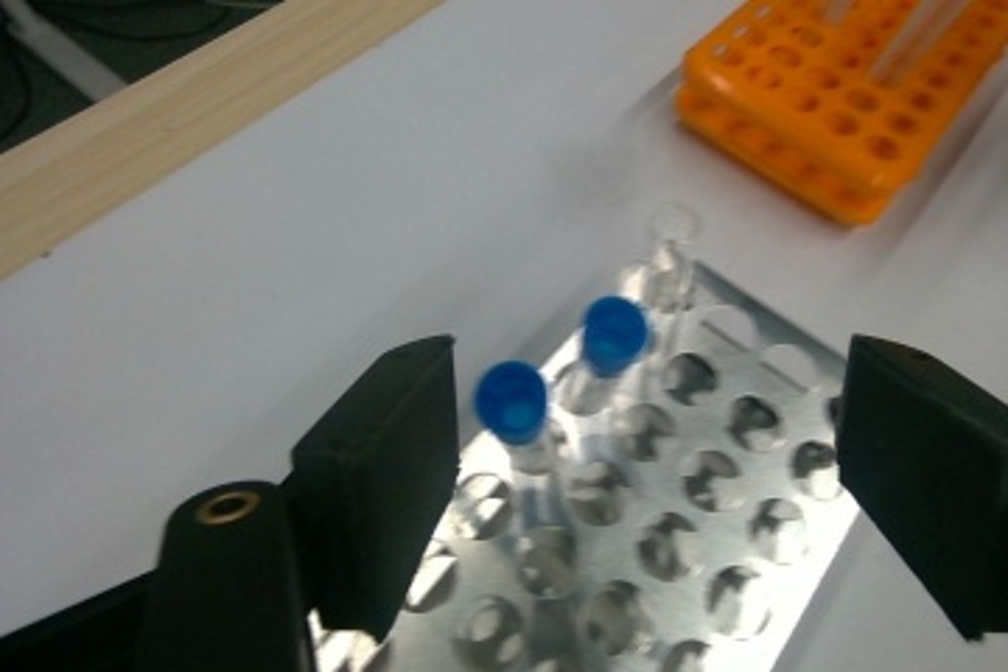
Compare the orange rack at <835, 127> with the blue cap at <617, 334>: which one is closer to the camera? the blue cap
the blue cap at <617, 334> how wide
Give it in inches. ~0.6 in
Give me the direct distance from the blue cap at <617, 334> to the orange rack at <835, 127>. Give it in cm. ~21.9 cm
